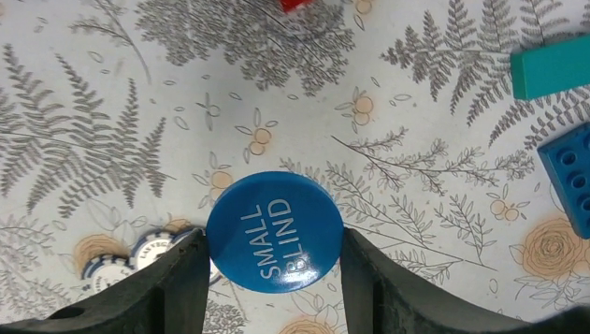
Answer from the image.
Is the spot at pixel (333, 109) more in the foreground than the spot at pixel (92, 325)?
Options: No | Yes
No
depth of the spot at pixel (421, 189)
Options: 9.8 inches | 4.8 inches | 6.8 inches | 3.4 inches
9.8 inches
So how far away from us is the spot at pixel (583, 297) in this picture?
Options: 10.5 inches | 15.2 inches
10.5 inches
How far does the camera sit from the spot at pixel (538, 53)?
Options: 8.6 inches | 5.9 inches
8.6 inches
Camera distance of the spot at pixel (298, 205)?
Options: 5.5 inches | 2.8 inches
5.5 inches
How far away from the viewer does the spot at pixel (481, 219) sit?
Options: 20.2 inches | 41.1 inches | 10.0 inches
10.0 inches
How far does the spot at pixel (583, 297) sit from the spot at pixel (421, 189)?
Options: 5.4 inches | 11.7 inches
5.4 inches
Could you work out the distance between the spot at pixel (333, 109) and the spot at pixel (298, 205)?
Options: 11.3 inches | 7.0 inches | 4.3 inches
4.3 inches
